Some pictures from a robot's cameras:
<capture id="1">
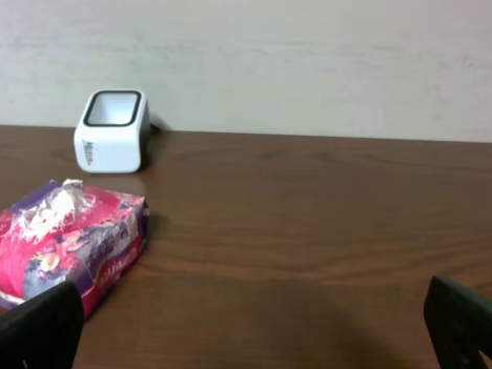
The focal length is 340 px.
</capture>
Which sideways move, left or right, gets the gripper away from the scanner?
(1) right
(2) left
(1) right

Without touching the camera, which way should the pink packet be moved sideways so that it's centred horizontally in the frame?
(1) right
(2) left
(1) right

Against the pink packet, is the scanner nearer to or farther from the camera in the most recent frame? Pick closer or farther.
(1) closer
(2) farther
(2) farther

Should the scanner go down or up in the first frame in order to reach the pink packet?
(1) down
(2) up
(1) down

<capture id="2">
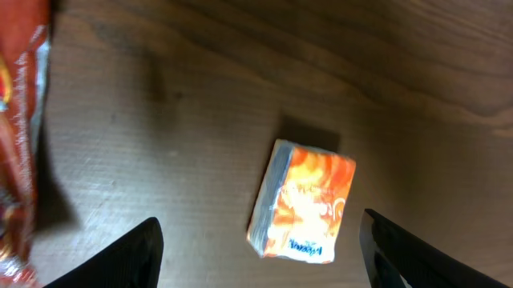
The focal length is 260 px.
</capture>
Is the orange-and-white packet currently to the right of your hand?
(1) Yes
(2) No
(1) Yes

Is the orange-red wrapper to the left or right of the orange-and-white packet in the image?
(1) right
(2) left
(2) left

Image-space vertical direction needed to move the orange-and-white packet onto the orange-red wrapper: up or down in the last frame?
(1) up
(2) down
(1) up

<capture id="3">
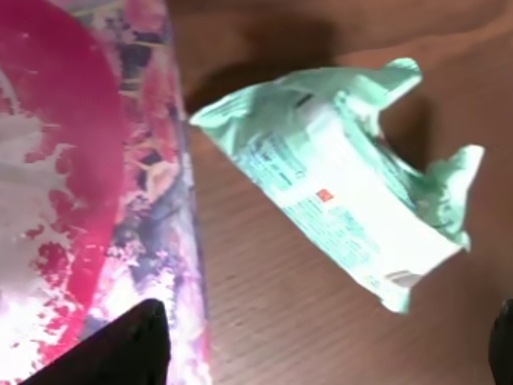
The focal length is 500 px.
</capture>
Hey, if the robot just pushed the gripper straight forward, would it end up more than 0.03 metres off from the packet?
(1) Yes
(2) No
(2) No

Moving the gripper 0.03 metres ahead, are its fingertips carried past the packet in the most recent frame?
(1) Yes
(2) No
(2) No

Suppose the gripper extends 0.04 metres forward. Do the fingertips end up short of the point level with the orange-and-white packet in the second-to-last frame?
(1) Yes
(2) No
(1) Yes

